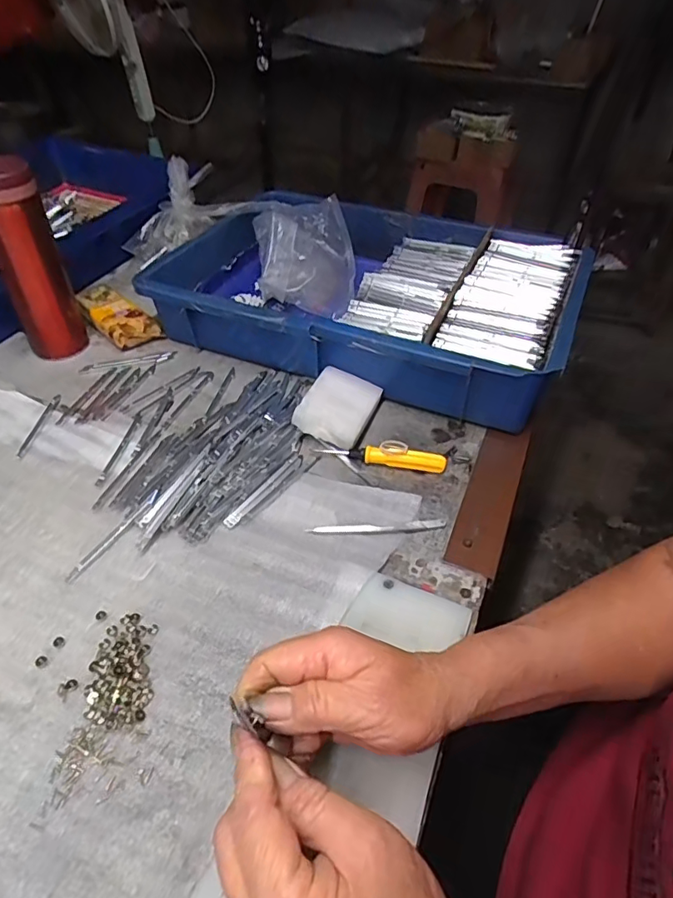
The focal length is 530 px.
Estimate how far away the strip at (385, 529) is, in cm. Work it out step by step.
Edges: (308, 532), (446, 524)
True size across the line of sight ≈ 10.9 cm
Apparent size = √((446 − 308)² + (532 − 524)²) = 138 px
Depth = focal length × true size ÷ apparent size = 530 × 10.9 ÷ 138 = 41.9 cm
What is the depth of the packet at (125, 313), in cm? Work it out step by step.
Edges: (80, 292), (150, 341)
True size across the line of sight ≈ 9.8 cm
Apparent size = √((150 − 80)² + (341 − 292)²) = 85 px
Depth = focal length × true size ÷ apparent size = 530 × 9.8 ÷ 85 = 61.1 cm
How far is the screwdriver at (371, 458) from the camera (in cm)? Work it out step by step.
Edges: (315, 449), (446, 467)
True size across the line of sight ≈ 11.7 cm
Apparent size = √((446 − 315)² + (467 − 449)²) = 132 px
Depth = focal length × true size ÷ apparent size = 530 × 11.7 ÷ 132 = 47.0 cm
